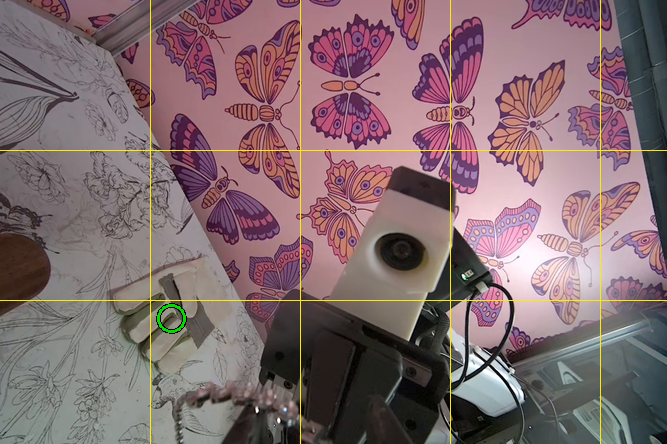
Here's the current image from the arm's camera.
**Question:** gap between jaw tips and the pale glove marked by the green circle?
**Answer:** About 413 mm.

